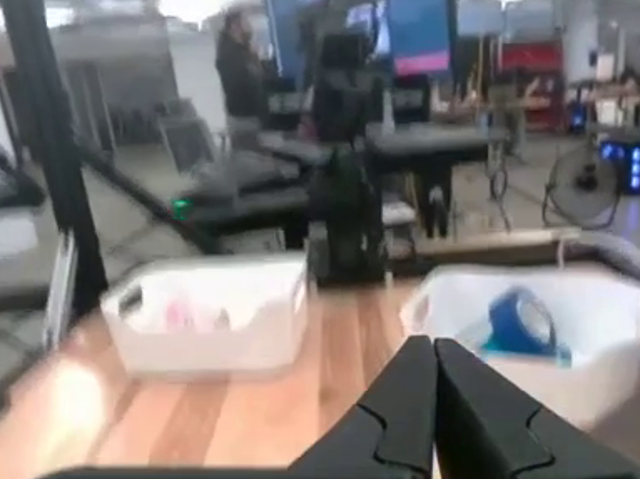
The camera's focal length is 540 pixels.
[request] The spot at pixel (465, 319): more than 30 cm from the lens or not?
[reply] yes
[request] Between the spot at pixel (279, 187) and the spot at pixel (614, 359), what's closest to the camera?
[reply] the spot at pixel (614, 359)
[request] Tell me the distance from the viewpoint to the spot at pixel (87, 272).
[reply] 77.4 cm
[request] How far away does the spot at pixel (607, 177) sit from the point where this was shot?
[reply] 461.0 cm
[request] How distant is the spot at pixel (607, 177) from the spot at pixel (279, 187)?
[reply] 434.3 cm
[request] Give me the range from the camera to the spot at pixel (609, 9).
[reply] 450.4 cm
